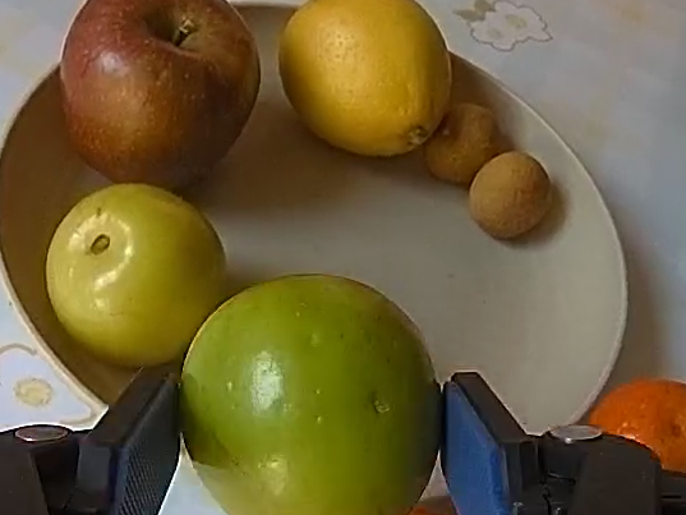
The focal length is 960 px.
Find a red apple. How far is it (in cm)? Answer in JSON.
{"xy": [156, 58], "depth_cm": 26.7}
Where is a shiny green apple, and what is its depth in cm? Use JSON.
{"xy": [134, 266], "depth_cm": 23.2}
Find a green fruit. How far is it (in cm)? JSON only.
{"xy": [312, 409], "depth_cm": 13.1}
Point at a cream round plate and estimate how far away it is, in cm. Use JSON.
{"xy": [532, 312], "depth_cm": 29.5}
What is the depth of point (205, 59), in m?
0.27
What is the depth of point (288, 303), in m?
0.14
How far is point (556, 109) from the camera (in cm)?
38.7
